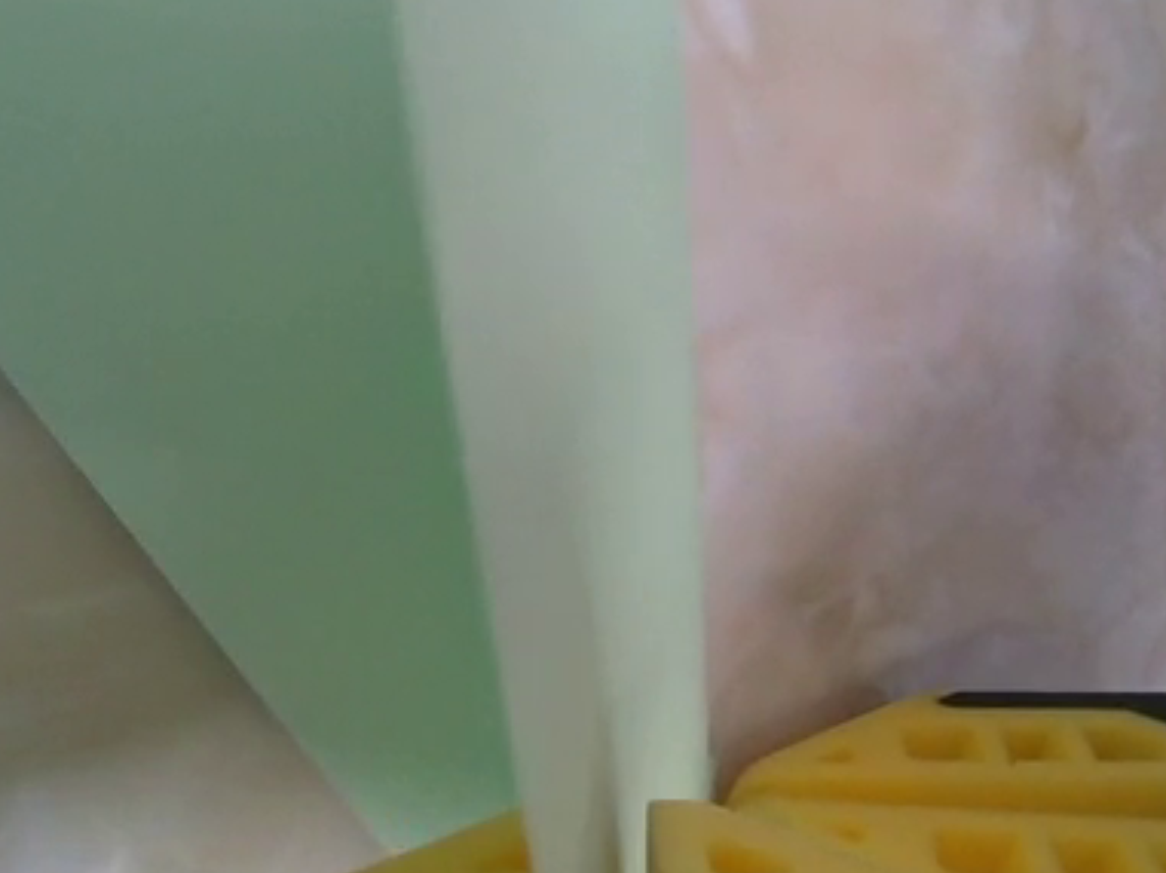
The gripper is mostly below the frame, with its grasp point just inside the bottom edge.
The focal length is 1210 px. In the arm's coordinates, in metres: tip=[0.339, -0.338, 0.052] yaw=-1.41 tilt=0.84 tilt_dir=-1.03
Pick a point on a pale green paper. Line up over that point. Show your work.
Pale green paper: pixel (130, 139)
Going straight down, the gripper lands at: (376, 724)
Offset right in the picture ≈ -0.020 m
Offset up in the picture ≈ 0.055 m
Picture right, in the arm's axes = (cos(yaw), sin(yaw)) = (cos(-1.41), sin(-1.41)) = (0.160, -0.987)
Picture up, in the arm's axes = (-sin(yaw), cos(yaw)) = (0.987, 0.160)
Move = offset right × picture right + offset up × picture up = -0.020 × (0.160, -0.987) + 0.055 × (0.987, 0.160) = (0.051, 0.029) m
Target = tip + move = (0.339, -0.338) + (0.051, 0.029) = (0.390, -0.309) m
Distance to move = √(0.051² + 0.029²) = 0.059 m
Lined up before the move (within 0.02 m)? 0.059 ≥ 0.02, so no
